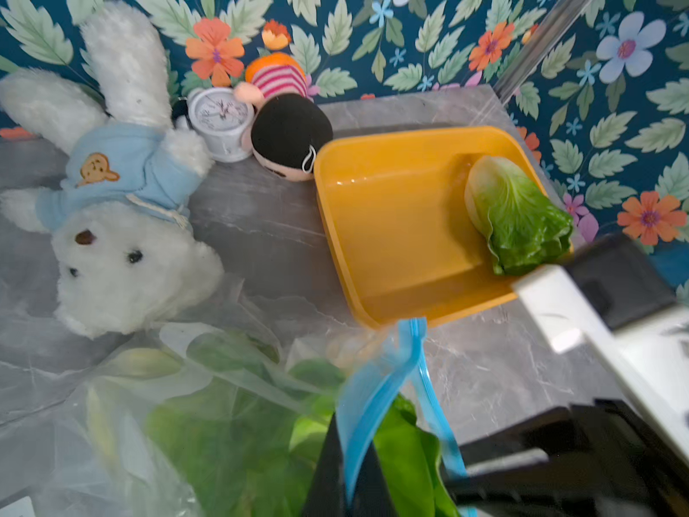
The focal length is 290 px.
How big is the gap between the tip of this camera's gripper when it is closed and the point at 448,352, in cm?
33.5

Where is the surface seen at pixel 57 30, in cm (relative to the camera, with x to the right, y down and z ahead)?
(-29.9, -22.4, 31.1)

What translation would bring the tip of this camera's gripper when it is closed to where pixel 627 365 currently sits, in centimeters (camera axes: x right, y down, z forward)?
(9.6, -1.6, 0.2)

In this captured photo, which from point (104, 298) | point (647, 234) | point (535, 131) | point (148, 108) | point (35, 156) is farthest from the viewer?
point (535, 131)

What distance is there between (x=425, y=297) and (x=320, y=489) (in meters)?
0.364

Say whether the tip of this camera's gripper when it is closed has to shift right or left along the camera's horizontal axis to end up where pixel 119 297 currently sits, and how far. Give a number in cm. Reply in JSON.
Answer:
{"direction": "left", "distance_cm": 20.1}

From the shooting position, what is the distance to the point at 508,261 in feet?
1.283

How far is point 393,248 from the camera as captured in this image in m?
0.423

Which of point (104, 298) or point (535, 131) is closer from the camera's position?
point (104, 298)

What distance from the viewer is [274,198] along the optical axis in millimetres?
411

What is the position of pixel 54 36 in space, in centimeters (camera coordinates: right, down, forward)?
(-30.6, -22.0, 31.4)

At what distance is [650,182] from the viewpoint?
1.567 ft

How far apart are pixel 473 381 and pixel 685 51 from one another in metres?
0.549

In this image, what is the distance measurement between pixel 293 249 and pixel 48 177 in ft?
0.974

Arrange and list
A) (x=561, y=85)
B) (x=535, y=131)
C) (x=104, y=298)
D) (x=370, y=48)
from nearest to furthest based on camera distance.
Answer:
(x=104, y=298), (x=370, y=48), (x=561, y=85), (x=535, y=131)

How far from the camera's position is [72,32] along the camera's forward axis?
316 millimetres

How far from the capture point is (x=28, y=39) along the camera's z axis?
31.0 cm

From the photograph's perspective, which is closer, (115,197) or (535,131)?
(115,197)

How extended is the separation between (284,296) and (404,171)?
266 millimetres

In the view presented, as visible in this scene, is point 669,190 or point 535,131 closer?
point 669,190

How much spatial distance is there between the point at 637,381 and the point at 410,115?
526 mm

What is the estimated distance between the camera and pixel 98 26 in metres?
0.288

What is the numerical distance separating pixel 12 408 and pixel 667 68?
91.3 centimetres

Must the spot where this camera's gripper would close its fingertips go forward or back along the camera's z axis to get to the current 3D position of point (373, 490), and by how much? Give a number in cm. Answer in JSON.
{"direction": "back", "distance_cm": 3.3}

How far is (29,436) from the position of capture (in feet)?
0.868

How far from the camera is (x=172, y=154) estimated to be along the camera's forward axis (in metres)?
0.267

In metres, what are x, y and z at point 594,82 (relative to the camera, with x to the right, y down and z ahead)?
(0.456, -0.300, 0.512)
